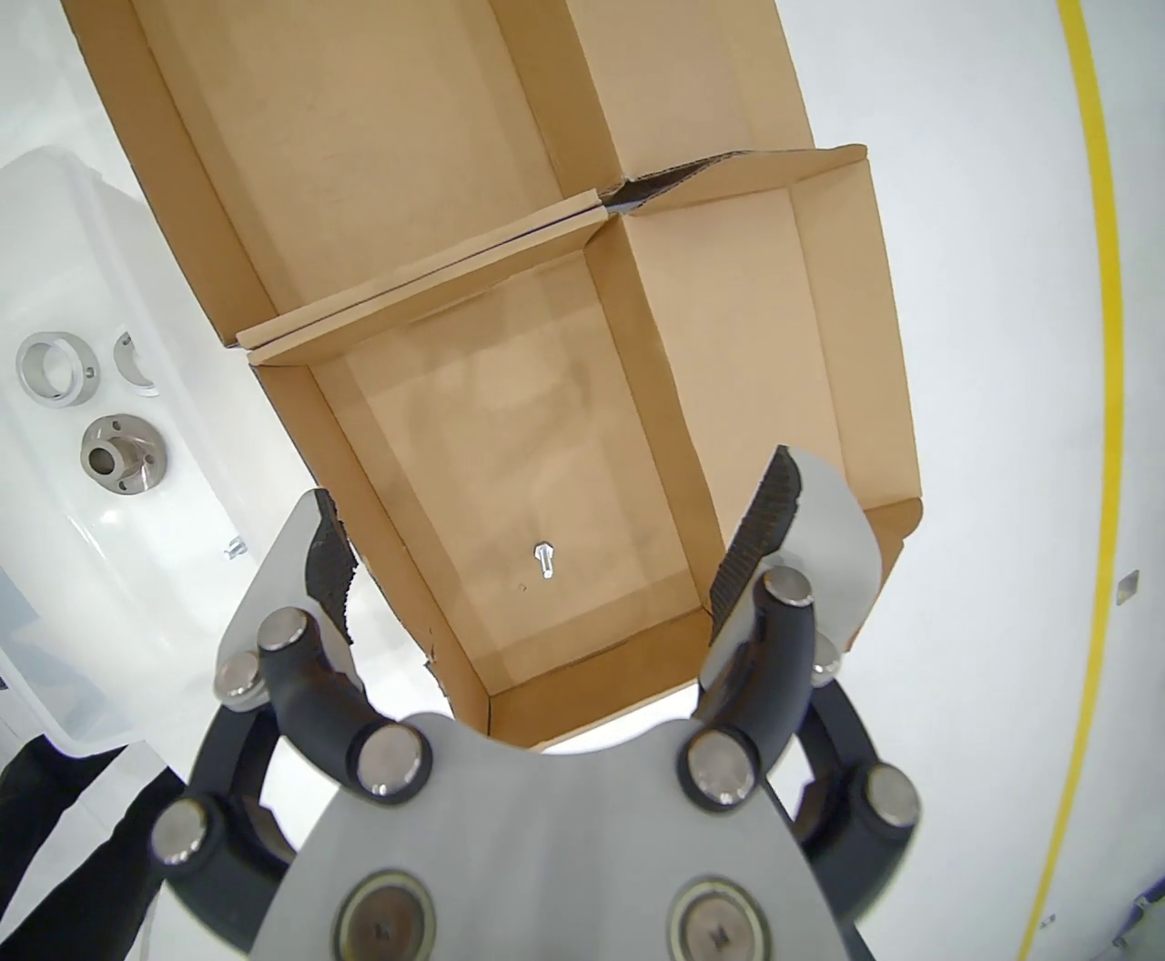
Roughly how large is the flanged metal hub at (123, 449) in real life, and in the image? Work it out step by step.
Real span ≈ 5.5 cm
Endpoints: (123, 413), (123, 494)
Apparent span = 494 − 413 = 81 px
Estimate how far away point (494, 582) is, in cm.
35.0
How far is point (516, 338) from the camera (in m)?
0.30
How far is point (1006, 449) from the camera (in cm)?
48.6
